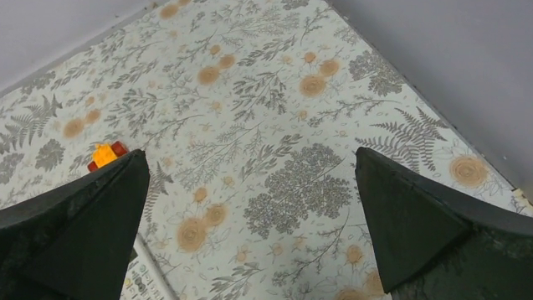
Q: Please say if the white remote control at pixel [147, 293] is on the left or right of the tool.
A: Left
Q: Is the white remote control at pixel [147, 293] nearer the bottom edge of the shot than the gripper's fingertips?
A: Yes
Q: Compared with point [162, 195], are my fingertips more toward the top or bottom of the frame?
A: Top
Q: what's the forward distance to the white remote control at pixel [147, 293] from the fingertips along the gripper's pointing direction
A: About 3.8 cm
